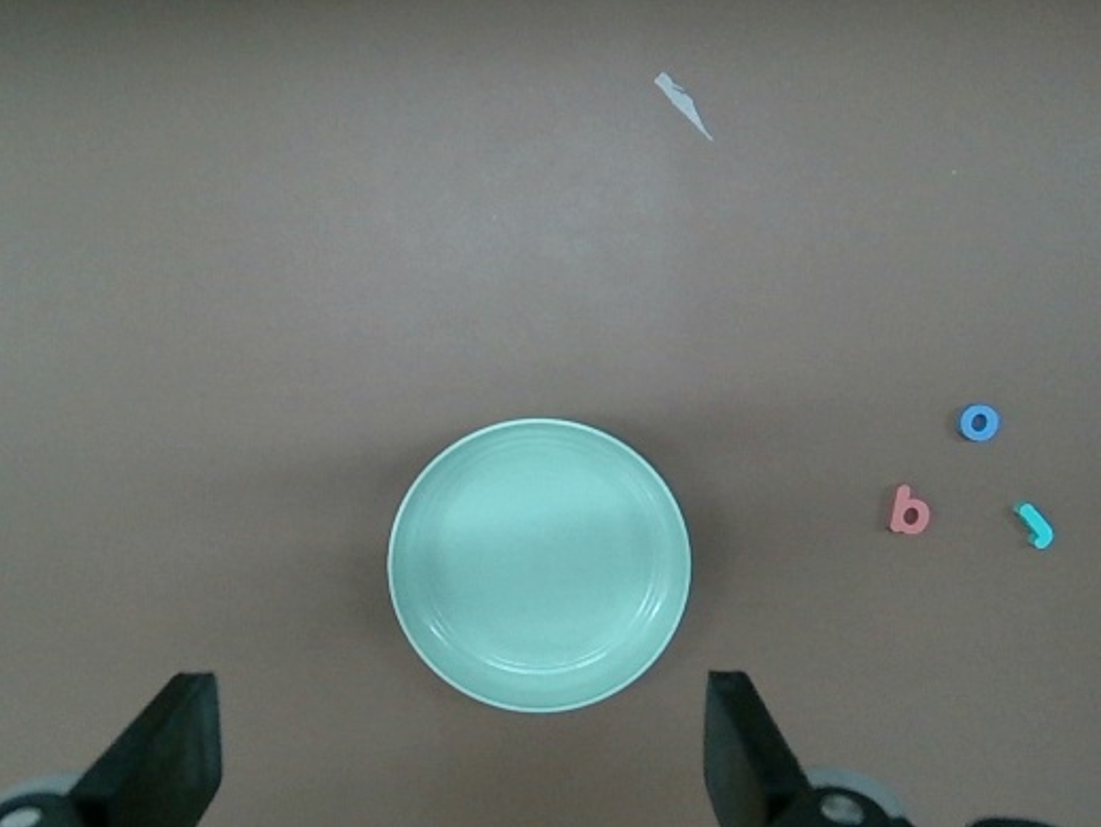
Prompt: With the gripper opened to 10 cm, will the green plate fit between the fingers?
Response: no

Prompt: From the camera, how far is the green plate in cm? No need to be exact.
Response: 56 cm

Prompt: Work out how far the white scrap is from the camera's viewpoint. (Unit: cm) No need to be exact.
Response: 54 cm

